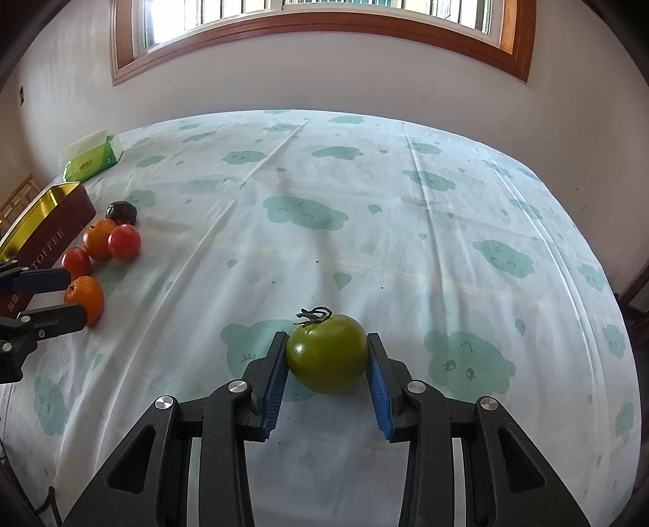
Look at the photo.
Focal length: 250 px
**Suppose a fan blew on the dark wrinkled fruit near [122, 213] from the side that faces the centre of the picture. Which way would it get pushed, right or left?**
left

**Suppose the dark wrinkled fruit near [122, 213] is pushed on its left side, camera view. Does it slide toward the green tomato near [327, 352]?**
yes

